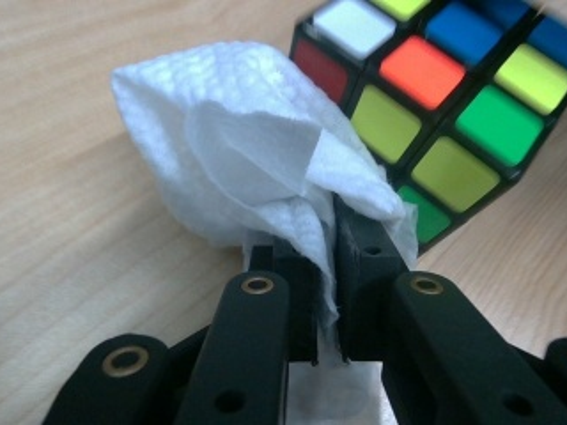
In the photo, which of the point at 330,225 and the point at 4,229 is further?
the point at 4,229

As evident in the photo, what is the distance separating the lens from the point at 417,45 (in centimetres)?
8.4

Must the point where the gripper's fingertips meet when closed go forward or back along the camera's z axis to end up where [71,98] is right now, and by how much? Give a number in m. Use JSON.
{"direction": "forward", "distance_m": 0.018}

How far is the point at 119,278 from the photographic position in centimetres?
10.8

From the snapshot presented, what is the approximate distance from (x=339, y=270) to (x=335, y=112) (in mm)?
34

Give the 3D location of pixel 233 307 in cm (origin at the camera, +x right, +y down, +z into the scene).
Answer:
(-0.8, 1.6, 6.4)

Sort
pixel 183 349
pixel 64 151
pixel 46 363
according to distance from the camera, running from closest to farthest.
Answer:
pixel 183 349 → pixel 46 363 → pixel 64 151

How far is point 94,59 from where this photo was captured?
0.140m

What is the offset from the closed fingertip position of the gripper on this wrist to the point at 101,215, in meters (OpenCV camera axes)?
(-0.064, -0.007, 0.002)

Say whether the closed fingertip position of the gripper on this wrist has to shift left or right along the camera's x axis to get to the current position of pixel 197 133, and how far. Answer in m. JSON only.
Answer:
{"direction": "left", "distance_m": 0.027}

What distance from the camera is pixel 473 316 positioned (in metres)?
0.061

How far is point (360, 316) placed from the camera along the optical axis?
7.5 centimetres

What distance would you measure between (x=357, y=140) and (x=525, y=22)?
0.171ft

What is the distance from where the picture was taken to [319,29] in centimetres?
8.2

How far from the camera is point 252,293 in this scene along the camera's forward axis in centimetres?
6.8

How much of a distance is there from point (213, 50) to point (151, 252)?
60mm

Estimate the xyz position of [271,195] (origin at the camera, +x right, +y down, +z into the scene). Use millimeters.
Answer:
(-2, -4, 81)

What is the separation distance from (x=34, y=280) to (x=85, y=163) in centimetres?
3.9

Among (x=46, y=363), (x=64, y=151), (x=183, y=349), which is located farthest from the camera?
(x=64, y=151)

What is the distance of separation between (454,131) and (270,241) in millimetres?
46

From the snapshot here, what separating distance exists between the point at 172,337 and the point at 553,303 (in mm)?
120

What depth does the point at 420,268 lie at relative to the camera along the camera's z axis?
123 millimetres

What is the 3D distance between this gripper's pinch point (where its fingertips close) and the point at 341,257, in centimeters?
3.1

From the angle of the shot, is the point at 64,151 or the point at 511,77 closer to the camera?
the point at 511,77

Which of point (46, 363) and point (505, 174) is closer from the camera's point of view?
point (505, 174)

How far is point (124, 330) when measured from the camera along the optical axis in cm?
10.2

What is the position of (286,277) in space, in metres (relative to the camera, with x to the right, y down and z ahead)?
(0.001, 0.013, 0.078)
